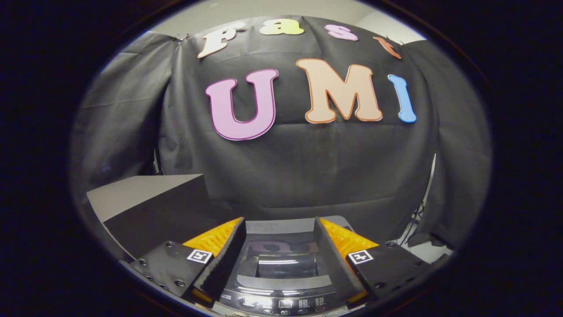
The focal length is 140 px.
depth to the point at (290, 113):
18.1 in
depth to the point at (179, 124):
18.7 in
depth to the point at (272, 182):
20.3 in
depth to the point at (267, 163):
19.7 in
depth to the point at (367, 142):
18.6 in
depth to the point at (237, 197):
21.2 in
